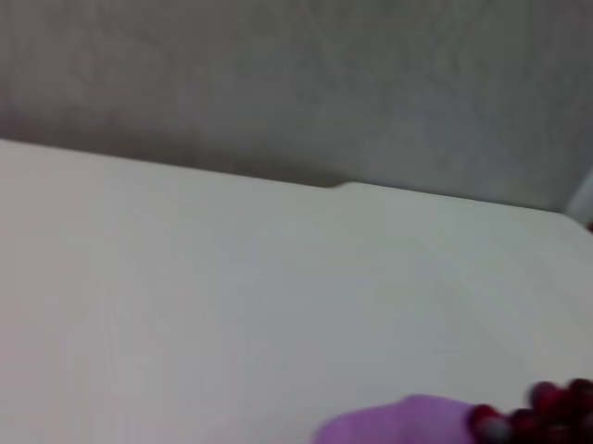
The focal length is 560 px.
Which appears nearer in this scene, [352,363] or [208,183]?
[352,363]

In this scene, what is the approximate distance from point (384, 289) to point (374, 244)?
0.214ft

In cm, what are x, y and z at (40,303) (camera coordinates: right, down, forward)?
(-13.3, 4.3, 30.4)

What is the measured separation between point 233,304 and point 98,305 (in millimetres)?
83

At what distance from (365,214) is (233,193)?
0.453 ft

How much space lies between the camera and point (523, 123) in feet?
2.179

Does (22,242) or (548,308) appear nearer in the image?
(22,242)

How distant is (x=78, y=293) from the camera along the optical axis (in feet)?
1.049

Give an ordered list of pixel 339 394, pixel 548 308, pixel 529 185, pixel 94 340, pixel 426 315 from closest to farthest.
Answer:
pixel 94 340 < pixel 339 394 < pixel 426 315 < pixel 548 308 < pixel 529 185

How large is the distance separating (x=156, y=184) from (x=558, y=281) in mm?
410

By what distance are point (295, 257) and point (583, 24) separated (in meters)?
0.432

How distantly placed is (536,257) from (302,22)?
350 millimetres

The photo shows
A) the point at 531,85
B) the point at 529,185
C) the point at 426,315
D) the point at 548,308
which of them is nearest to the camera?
the point at 426,315

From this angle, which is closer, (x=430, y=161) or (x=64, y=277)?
(x=64, y=277)

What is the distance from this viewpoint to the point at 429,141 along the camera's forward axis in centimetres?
63.0

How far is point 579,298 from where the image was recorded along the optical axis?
563mm

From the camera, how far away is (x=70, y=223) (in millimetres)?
367

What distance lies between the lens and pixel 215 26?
47.3cm

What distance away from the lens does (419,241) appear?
21.11 inches

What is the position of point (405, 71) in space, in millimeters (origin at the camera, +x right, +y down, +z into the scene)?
(116, -154, 571)

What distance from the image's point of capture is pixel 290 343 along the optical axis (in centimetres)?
35.0

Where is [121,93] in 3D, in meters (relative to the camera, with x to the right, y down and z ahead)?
(-0.143, -0.111, 0.481)

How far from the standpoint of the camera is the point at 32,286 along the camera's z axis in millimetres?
312
